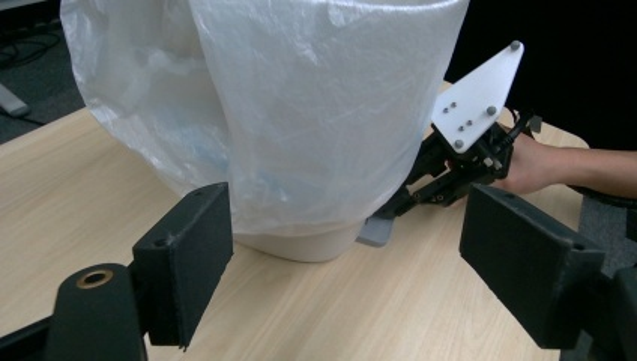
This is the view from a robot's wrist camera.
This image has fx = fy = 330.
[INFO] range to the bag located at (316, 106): 15.1 centimeters
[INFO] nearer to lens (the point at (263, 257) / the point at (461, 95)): the point at (461, 95)
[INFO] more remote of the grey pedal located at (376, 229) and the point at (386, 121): the grey pedal located at (376, 229)
